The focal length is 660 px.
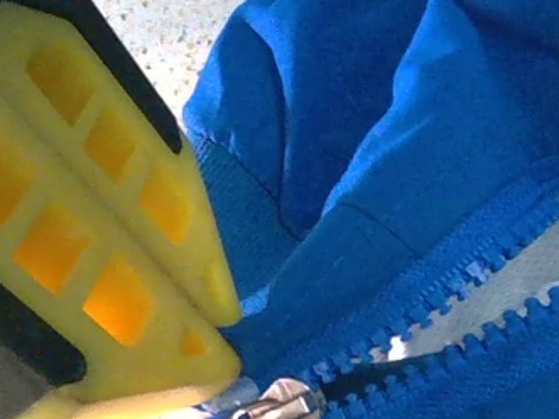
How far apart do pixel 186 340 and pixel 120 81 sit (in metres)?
0.039

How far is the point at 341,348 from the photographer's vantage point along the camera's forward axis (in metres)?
0.103

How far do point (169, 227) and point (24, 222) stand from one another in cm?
3.1

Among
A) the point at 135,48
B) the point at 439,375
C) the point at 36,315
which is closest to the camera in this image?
the point at 36,315

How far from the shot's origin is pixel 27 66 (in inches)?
3.26

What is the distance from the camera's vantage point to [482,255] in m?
0.104

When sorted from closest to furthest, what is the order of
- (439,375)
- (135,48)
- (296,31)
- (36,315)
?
(36,315)
(439,375)
(296,31)
(135,48)

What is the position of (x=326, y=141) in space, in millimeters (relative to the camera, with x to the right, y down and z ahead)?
(12, -18, 187)

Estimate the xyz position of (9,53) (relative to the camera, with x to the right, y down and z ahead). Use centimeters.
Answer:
(-3.3, -1.9, 7.9)

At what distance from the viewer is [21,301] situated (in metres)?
0.068

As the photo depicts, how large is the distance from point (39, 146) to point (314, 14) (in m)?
0.120

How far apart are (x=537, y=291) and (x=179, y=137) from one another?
4.57 inches

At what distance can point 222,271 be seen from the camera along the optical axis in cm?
10.5

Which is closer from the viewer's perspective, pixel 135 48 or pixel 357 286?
pixel 357 286

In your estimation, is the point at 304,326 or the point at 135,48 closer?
the point at 304,326

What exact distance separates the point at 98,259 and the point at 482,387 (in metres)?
0.061

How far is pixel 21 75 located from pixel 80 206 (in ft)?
0.057

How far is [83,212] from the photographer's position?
8.1 centimetres

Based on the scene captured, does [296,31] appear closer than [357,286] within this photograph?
No

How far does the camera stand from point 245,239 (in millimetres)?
193

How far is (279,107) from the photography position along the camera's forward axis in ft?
0.621

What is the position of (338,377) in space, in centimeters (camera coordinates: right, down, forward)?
(0.9, 2.7, 10.6)

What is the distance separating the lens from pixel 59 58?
0.290 ft
